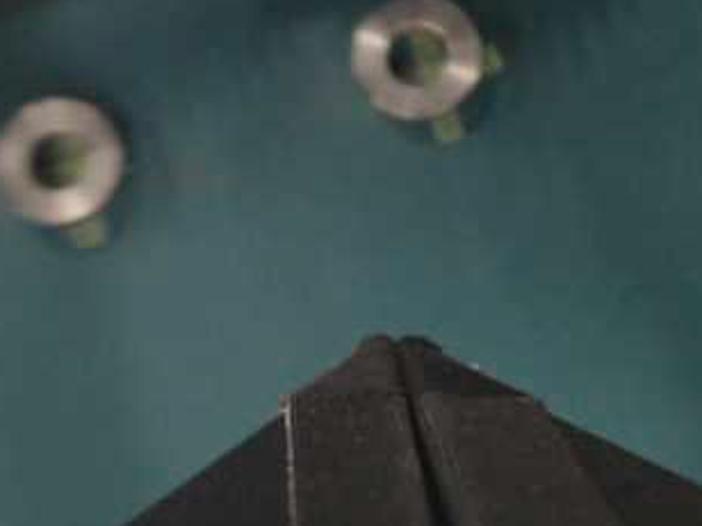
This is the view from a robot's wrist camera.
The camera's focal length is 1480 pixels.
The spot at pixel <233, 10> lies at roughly 29 cm from the camera.
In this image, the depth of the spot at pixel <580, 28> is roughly 29 cm.
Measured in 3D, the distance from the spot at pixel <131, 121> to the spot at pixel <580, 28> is 9 cm.
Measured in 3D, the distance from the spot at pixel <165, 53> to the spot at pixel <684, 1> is 10 cm.
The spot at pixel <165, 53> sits 29 cm from the camera.
